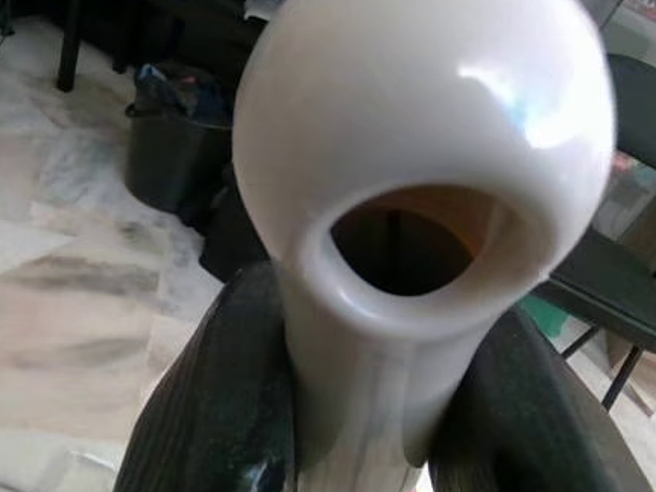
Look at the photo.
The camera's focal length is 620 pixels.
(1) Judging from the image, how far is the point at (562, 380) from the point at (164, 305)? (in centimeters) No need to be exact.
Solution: 115 centimeters
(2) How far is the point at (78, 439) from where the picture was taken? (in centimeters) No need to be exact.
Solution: 91 centimeters
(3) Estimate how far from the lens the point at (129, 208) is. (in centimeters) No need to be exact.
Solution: 134 centimeters
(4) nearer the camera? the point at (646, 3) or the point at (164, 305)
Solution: the point at (164, 305)
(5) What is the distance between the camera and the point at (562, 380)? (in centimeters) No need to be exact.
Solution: 7 centimeters
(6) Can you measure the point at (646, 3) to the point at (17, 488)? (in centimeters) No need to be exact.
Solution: 165 centimeters
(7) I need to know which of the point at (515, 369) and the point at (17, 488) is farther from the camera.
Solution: the point at (17, 488)
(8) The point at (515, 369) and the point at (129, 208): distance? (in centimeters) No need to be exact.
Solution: 135 centimeters
